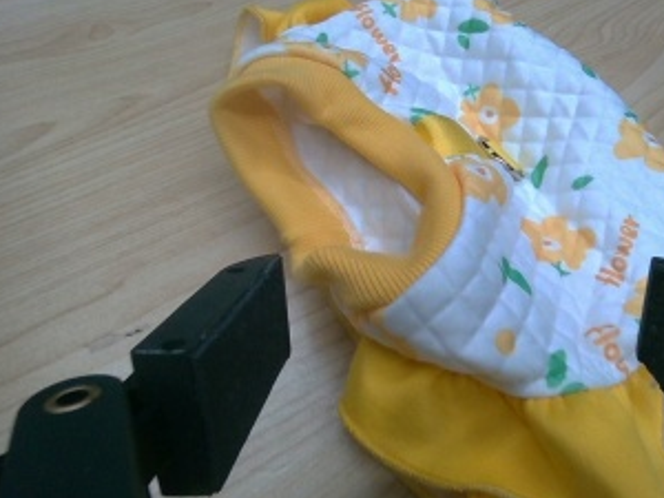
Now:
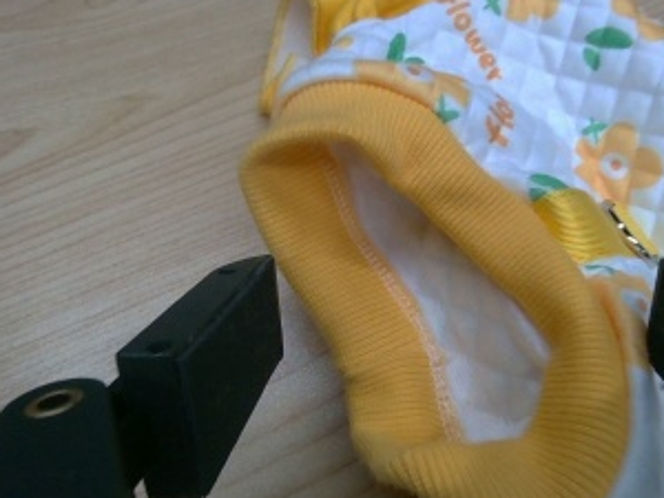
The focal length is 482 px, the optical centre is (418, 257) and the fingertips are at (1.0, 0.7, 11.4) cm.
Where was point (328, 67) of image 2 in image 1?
[267, 47]
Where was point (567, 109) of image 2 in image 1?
[452, 79]
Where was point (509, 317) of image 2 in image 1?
[400, 197]
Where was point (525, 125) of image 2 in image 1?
[412, 83]
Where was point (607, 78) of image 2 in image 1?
[476, 54]
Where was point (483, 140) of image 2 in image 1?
[379, 90]
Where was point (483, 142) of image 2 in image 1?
[379, 92]
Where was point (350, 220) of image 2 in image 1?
[292, 156]
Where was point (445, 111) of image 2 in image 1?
[349, 70]
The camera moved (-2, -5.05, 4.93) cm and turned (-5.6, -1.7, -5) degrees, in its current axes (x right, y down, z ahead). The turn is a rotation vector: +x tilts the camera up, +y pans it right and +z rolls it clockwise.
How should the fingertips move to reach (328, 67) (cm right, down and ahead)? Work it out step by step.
Same point in image 1: (267, 47)
Lens distortion: small
Without the rotation = (267, 47) rotated by (5.6, 1.7, 5) degrees = (297, -22)
Disparity in y = -22 − 67 = -89 px
Pixels from centre = -22 − 257 = -279 px
Depth = (focal length × move down − pixels from centre × move ahead) ÷ disparity = (482 × (-5.05) − (-279) × 4.93) ÷ (-89) = (-2434.1 − (-1375.47)) ÷ (-89) = -1058.63 ÷ (-89) = 11.9 cm
Right of the camera = (x − centre x) × depth ÷ focal length = (328 − 418) × 11.9 ÷ 482 = -2.2 cm
Down from the camera = (y − centre y) × depth ÷ focal length = (67 − 257) × 11.9 ÷ 482 = -4.7 cm
Offset = (right, down, depth) − fingertips = (-2.2, -4.7, 11.9) − (1.0, 0.7, 11.4) = (-3.2, -5.4, 0.5) cm
Between the fingers? no
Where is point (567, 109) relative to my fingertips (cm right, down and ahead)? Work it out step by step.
Same point in image 1: (452, 79)
Lens distortion: small
Without the rotation = (452, 79) rotated by (5.6, 1.7, 5) degrees = (486, 27)
Disparity in y = 27 − 109 = -82 px
Pixels from centre = 27 − 257 = -230 px
Depth = (focal length × move down − pixels from centre × move ahead) ÷ disparity = (482 × (-5.05) − (-230) × 4.93) ÷ (-82) = (-2434.1 − (-1133.9)) ÷ (-82) = -1300.2 ÷ (-82) = 15.9 cm
Right of the camera = (x − centre x) × depth ÷ focal length = (567 − 418) × 15.9 ÷ 482 = 4.9 cm
Down from the camera = (y − centre y) × depth ÷ focal length = (109 − 257) × 15.9 ÷ 482 = -4.9 cm
Offset = (right, down, depth) − fingertips = (4.9, -4.9, 15.9) − (1.0, 0.7, 11.4) = (3.9, -5.6, 4.5) cm
Between the fingers? no
